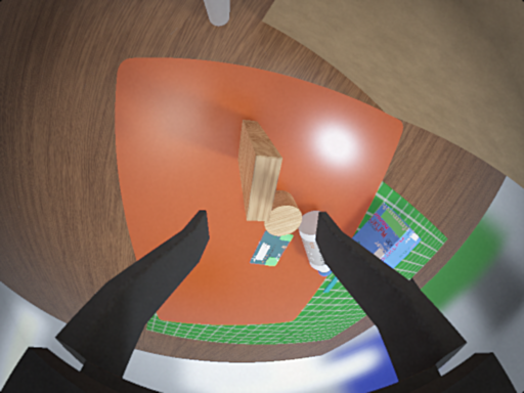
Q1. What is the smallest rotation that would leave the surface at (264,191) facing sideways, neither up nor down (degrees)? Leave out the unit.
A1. 90

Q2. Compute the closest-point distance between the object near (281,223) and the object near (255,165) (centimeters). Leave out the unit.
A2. 5.8

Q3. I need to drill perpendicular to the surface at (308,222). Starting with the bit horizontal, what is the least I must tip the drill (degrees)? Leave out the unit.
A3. 0

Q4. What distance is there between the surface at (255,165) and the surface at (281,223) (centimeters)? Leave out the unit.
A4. 16.0

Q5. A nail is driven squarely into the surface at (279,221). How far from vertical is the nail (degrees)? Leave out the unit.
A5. 0

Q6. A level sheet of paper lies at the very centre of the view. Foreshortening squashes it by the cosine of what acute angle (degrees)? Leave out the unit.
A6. 34

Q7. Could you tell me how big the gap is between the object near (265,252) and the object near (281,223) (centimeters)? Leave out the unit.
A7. 2.5

